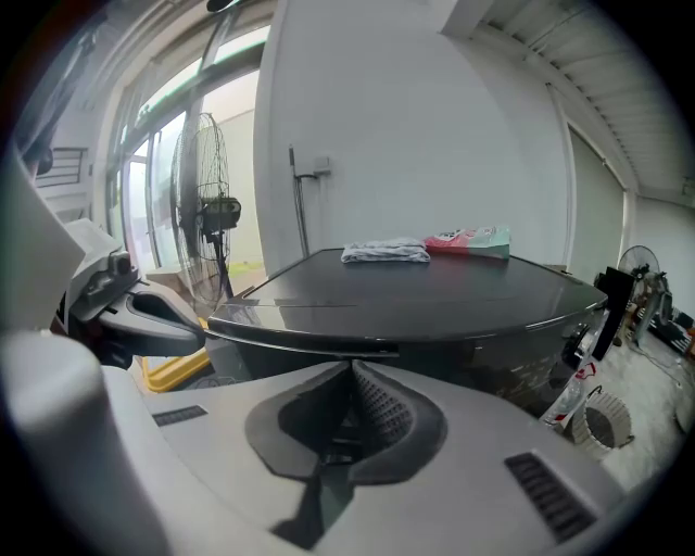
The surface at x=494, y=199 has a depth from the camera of 75.9 cm.
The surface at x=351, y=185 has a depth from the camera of 76.0 cm.
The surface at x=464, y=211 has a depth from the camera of 78.9 cm.
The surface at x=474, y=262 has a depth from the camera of 29.6 cm.
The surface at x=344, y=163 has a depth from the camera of 72.4 cm.
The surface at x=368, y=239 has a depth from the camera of 84.4 cm.
